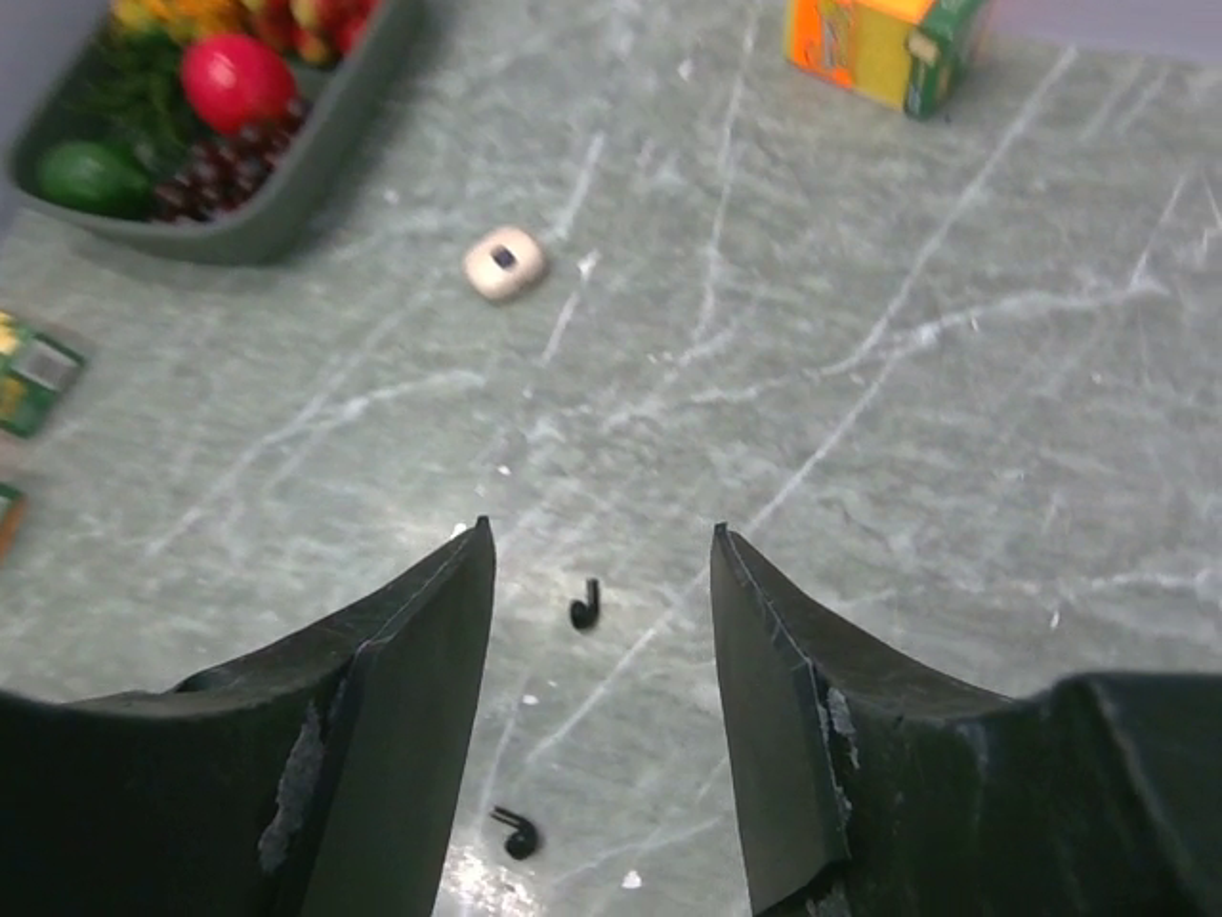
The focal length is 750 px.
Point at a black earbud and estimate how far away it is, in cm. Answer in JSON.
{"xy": [524, 841], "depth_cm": 39.3}
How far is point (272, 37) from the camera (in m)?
0.624
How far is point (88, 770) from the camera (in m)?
0.043
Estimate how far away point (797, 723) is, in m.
0.073
